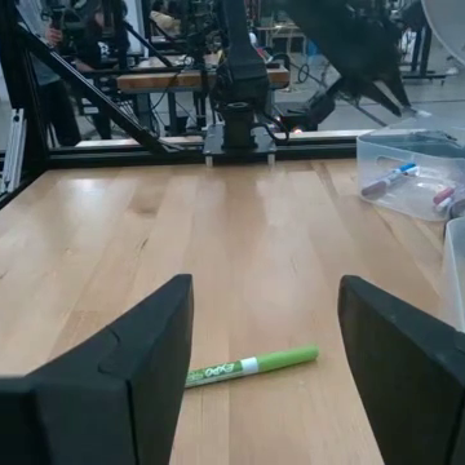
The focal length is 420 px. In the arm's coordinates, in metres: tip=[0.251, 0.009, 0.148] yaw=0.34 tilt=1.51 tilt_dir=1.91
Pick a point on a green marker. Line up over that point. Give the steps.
Green marker: pixel (249, 368)
Where the gripper would land: below the picture
Gap right in the picture ≈ 0.003 m
Gap up in the picture ≈ 0.142 m
Picture right, in the arm's axes = (cos(yaw), sin(yaw)) = (cos(0.34), sin(0.34)) = (0.943, 0.333)
Picture up, in the arm's axes = (-sin(yaw), cos(yaw)) = (-0.333, 0.943)
Move = gap right × picture right + gap up × picture up = 0.003 × (0.943, 0.333) + 0.142 × (-0.333, 0.943) = (-0.044, 0.135) m
New position = tip + move = (0.251, 0.009) + (-0.044, 0.135) = (0.207, 0.144) m
Distance to move = √((-0.044)² + 0.135²) = 0.142 m
Lined up to begin with (within 0.02 m)? 0.142 ≥ 0.02, so no
